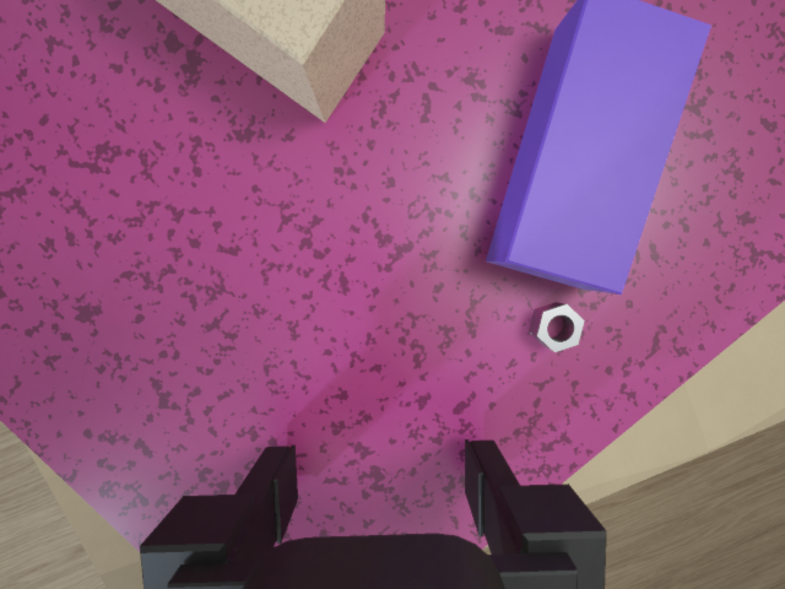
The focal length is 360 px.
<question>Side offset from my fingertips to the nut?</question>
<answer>right 2.8 inches</answer>
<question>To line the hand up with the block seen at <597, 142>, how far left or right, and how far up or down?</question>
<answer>right 2.7 inches; up 4.7 inches</answer>
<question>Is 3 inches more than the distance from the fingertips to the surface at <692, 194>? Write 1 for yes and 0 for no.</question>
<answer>0</answer>
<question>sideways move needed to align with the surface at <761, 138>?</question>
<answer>right 5.8 inches</answer>
